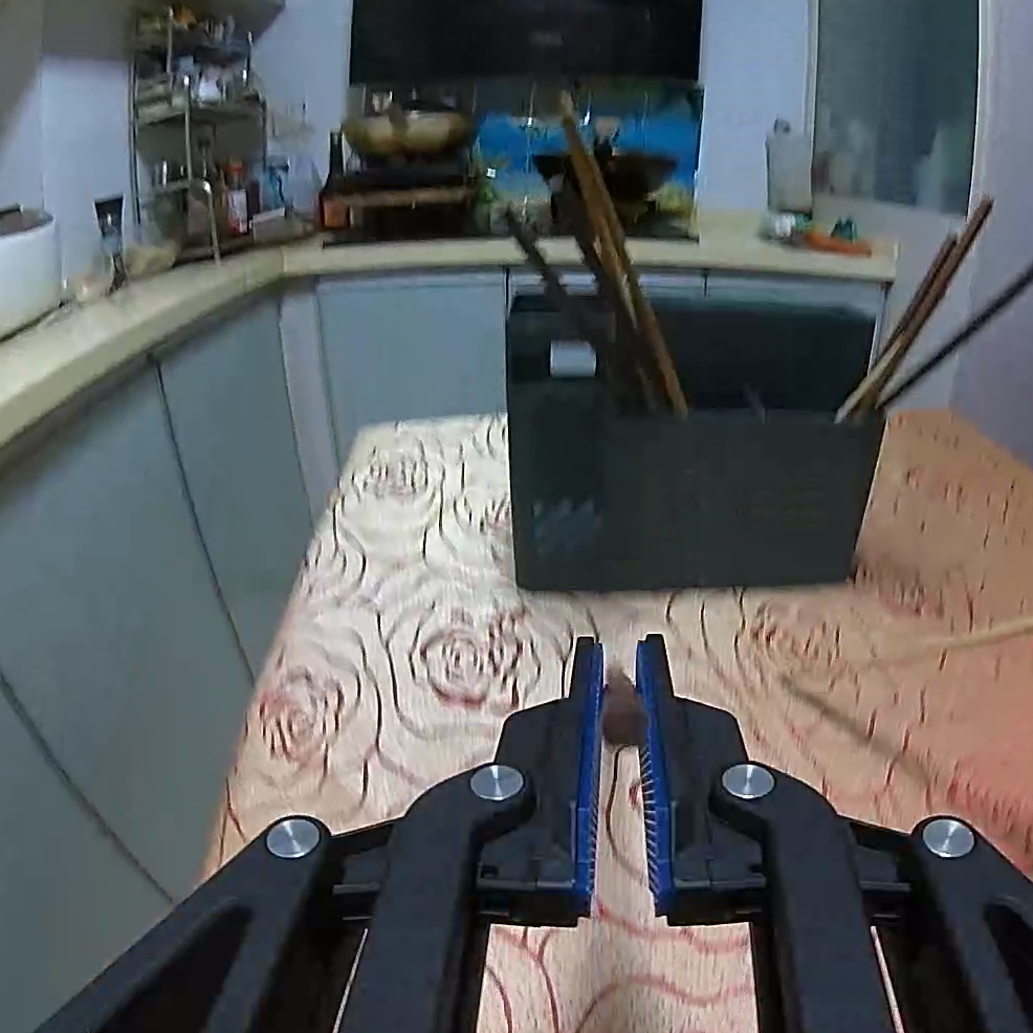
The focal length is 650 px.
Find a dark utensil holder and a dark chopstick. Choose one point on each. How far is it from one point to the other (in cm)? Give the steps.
Dark utensil holder: pixel (753, 488), depth ≈ 35.2 cm
Dark chopstick: pixel (1020, 285), depth ≈ 27.0 cm
Difference in the image plane ≈ 16.8 cm
Depth difference = 35.2 − 27.0 = 8.2 cm
Straight-line distance = √(difference in the image plane² + depth difference²) = √(16.8² + 8.2²) = 18.7 cm
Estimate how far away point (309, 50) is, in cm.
125.3
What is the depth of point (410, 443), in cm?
56.4
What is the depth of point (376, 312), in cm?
111.3
